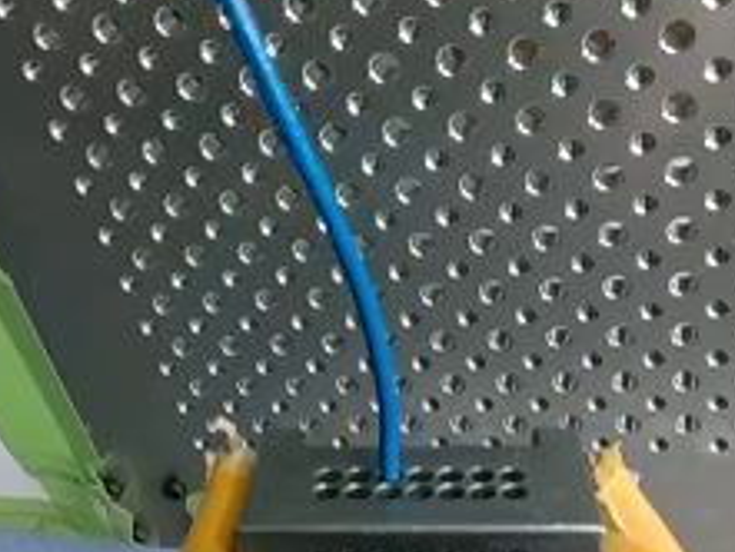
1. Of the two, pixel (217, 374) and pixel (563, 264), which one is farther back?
Pixel (217, 374)
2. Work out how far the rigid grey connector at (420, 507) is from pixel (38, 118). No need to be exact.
0.25 m
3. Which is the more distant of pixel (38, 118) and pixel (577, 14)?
Pixel (38, 118)
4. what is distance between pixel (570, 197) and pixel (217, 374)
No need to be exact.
0.15 m
